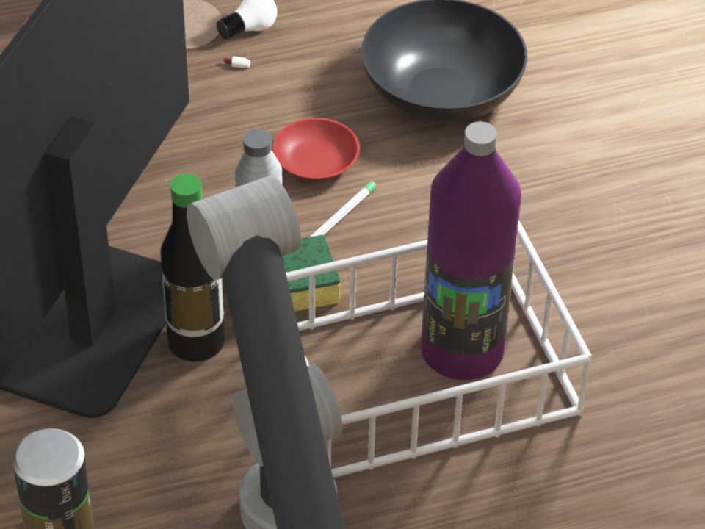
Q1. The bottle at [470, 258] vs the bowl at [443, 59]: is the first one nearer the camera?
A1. Yes

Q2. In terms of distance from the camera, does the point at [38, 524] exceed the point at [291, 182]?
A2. No

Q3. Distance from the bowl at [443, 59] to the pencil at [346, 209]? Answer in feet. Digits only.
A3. 0.9

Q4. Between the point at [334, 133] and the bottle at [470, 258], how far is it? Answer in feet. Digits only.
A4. 1.4

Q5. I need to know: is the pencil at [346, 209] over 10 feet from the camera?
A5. No

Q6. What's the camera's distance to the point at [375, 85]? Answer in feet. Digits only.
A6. 7.5

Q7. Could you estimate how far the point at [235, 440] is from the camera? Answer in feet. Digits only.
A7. 6.6

